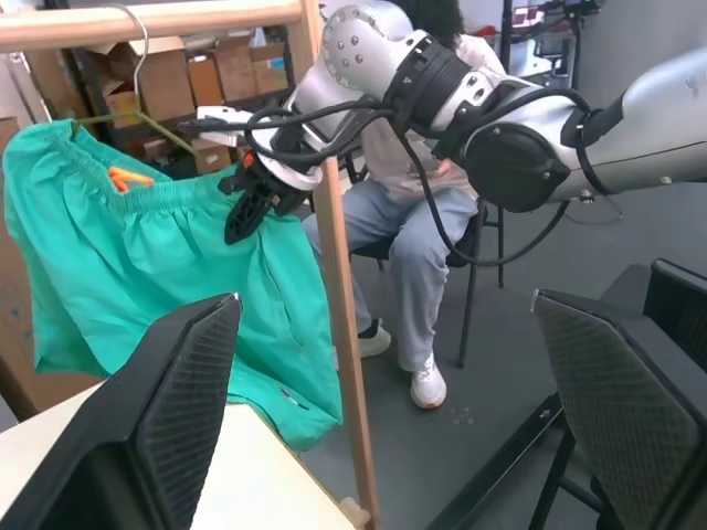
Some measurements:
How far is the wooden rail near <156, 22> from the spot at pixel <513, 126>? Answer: My estimate is 32.6 centimeters.
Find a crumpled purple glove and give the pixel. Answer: The camera can't see the crumpled purple glove from here.
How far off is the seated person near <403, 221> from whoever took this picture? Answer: The camera is 112.7 centimeters from the seated person near <403, 221>.
